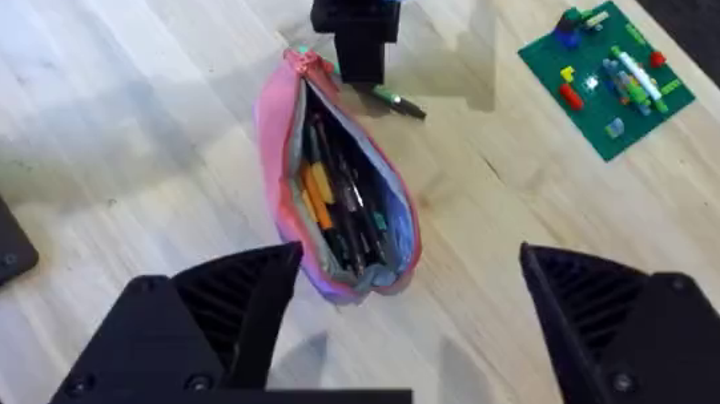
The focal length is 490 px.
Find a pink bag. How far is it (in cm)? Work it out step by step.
Pixel: (301, 91)
Edge pixels: (273, 212), (378, 148)
Size in pixels = √((378 − 273)² + (212 − 148)²) = 123 px
Actual size ≈ 9.6 cm
Depth = focal length × actual size / size in pixels = 490 × 9.6 / 123 = 38.2 cm
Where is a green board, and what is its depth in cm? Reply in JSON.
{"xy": [547, 56], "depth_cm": 55.8}
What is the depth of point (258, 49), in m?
0.495
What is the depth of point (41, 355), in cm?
37.9
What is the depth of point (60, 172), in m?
0.423
